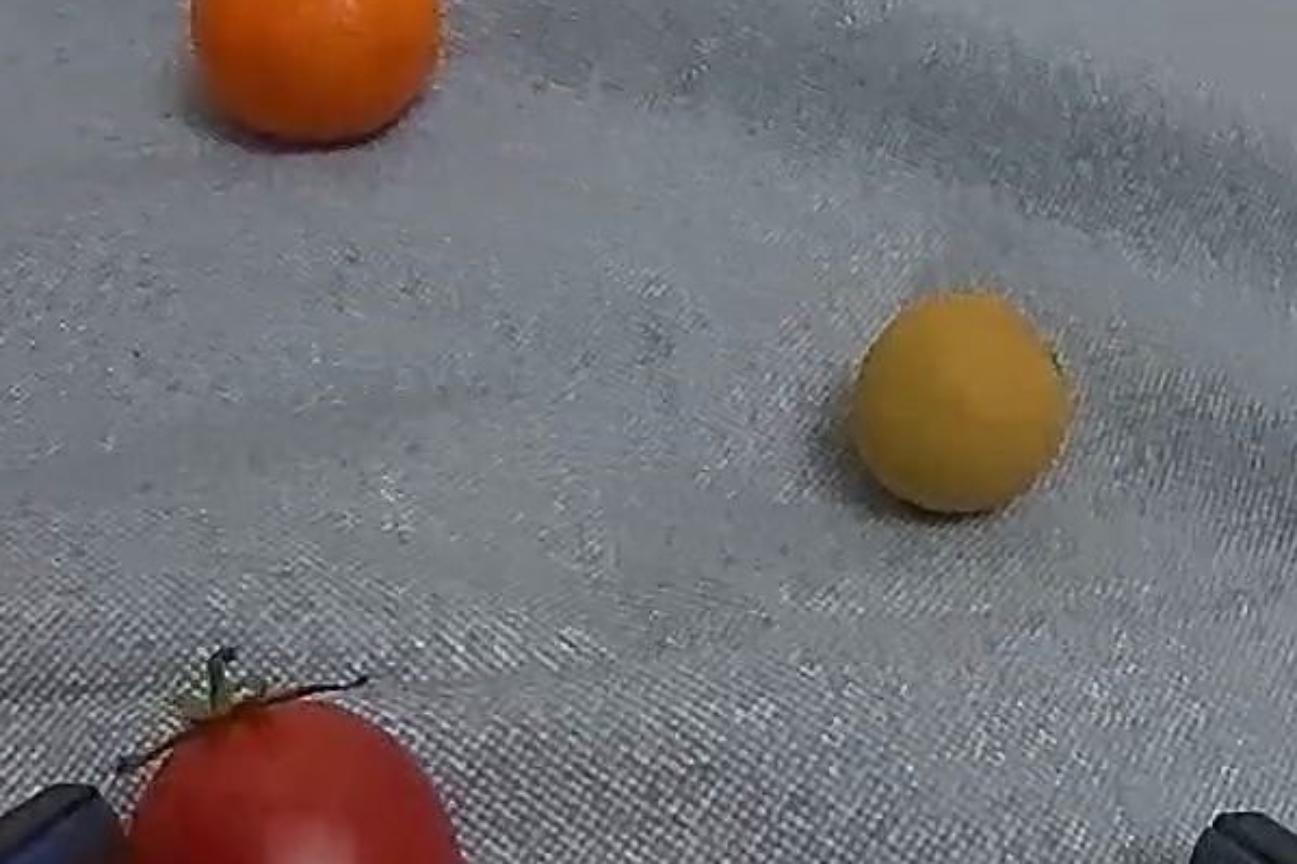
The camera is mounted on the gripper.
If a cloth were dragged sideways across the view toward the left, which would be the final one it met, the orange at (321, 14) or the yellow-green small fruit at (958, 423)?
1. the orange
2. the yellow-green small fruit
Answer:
1
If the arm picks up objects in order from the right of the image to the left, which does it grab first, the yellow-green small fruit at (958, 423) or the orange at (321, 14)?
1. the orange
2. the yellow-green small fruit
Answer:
2
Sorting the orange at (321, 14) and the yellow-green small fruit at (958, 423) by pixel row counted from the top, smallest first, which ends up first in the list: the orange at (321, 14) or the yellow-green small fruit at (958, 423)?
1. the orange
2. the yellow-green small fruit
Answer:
1
